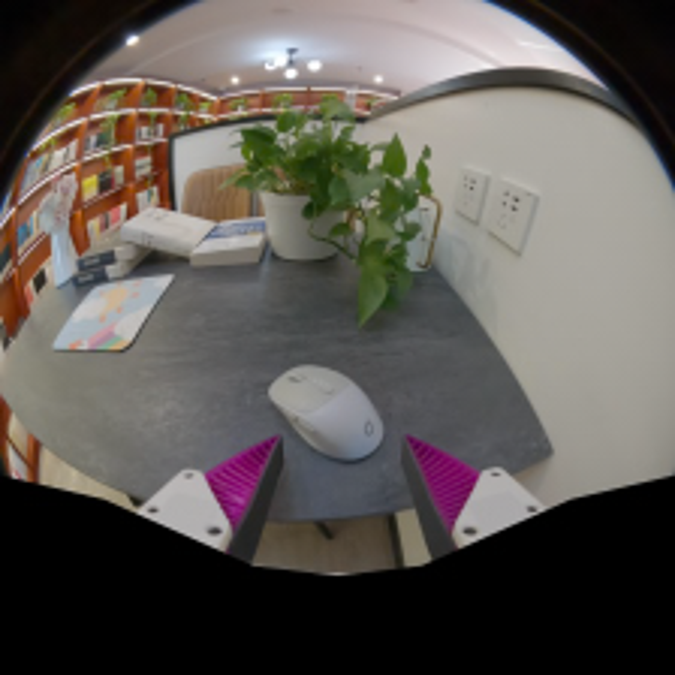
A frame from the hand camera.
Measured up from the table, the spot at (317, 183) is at six inches.
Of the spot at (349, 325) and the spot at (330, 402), the spot at (349, 325) is lower.
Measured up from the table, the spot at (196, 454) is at zero inches.
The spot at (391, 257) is three inches above the table.
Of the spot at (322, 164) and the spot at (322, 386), the spot at (322, 386) is lower.
